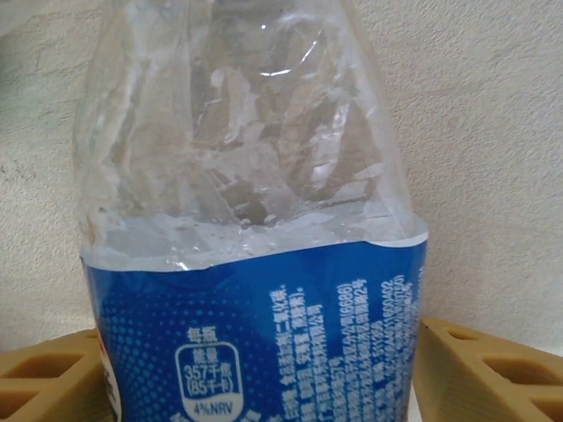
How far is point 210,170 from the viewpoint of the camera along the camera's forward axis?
0.076m

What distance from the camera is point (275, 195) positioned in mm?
80

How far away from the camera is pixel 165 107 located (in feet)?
0.252

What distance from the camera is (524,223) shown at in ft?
0.276

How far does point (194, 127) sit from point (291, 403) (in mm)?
58

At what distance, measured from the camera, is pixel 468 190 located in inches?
3.28

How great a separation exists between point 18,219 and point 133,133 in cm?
4.8

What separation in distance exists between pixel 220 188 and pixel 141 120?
2.3 cm

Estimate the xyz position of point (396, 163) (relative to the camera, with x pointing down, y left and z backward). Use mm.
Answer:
(-11, -28, -83)

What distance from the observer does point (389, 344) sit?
0.055 m

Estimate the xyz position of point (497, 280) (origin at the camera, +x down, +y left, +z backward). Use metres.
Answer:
(0.019, -0.056, -0.089)

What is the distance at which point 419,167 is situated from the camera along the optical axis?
0.083m

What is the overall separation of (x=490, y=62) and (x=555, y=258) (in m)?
0.051

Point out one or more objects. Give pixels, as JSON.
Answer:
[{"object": "crumpled clear bottle", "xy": [255, 176]}]

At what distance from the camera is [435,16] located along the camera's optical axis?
0.074m
